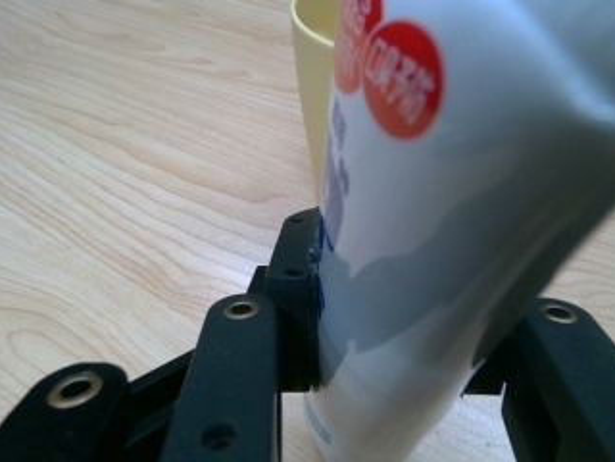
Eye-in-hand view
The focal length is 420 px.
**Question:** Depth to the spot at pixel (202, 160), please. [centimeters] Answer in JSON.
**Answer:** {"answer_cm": 26.1}

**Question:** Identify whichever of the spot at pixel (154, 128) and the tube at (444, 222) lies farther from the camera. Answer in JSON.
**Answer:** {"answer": "spot at pixel (154, 128)"}

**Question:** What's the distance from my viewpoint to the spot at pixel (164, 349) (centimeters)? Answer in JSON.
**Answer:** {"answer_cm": 18.4}

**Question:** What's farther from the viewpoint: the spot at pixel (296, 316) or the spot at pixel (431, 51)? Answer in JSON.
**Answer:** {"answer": "spot at pixel (296, 316)"}

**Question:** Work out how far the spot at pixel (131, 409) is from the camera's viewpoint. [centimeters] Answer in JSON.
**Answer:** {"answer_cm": 6.4}

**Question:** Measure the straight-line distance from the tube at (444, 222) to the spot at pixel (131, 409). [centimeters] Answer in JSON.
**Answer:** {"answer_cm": 5.3}

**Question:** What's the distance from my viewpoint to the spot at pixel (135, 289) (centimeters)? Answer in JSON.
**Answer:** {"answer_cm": 20.4}

